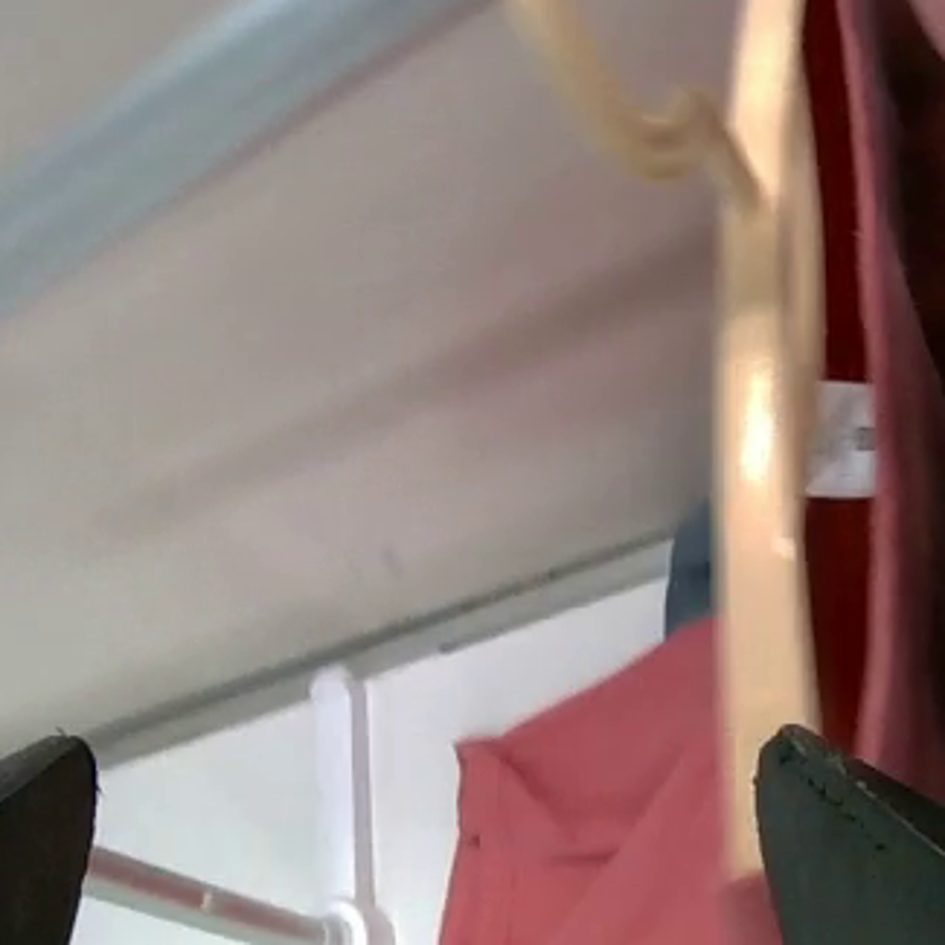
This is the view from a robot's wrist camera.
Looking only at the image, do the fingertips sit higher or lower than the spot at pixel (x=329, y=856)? Higher.
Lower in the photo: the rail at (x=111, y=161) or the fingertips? The fingertips.
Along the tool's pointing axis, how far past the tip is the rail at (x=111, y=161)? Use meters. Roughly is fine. 0.09 meters.
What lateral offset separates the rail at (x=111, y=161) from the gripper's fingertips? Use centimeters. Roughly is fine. Left 5 centimeters.
